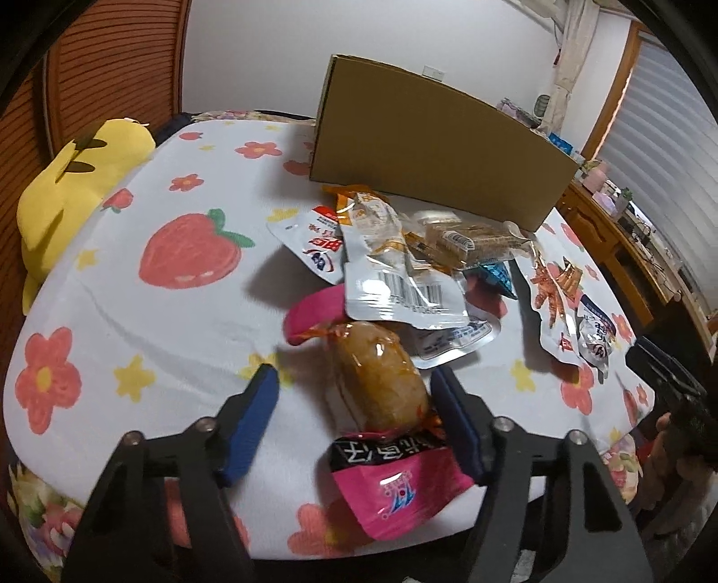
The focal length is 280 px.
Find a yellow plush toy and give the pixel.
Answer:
(72, 180)

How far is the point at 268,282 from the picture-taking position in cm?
16.0

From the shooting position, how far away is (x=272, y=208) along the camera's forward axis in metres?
0.21

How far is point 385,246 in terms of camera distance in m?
0.15

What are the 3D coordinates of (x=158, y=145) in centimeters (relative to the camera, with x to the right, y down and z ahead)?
(-64.7, -49.7, 61.9)

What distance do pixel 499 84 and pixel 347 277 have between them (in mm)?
2520

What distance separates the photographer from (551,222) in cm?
38.4

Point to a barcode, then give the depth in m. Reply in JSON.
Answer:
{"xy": [395, 279], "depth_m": 0.139}

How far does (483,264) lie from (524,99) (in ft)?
8.50

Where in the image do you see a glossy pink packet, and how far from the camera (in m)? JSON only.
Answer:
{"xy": [395, 485], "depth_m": 0.083}

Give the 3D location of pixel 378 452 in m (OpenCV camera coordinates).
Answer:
(0.008, 0.059, 0.093)

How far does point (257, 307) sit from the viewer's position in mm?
147

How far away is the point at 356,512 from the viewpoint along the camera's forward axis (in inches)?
2.96

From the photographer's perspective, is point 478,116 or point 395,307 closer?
point 395,307

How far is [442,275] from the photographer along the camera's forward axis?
6.06 inches

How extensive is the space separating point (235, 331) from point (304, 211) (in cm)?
12.0

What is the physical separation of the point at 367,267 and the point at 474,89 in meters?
2.39

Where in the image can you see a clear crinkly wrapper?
[379, 381]

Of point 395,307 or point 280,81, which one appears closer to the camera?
point 395,307

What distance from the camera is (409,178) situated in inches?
9.86

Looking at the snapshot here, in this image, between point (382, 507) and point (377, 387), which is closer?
point (382, 507)
